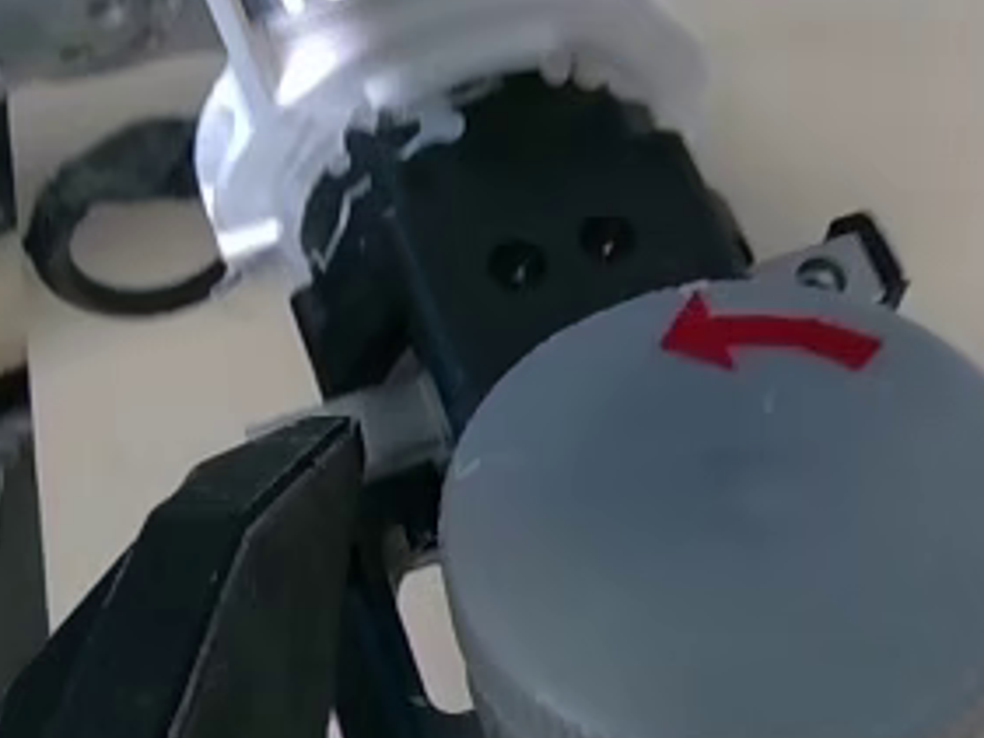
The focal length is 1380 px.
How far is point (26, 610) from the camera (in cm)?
107.4
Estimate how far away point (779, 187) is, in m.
0.35
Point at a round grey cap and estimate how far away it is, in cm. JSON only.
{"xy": [751, 522], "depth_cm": 10.0}
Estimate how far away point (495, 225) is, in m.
0.14
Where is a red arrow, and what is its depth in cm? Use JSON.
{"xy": [702, 334], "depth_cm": 11.3}
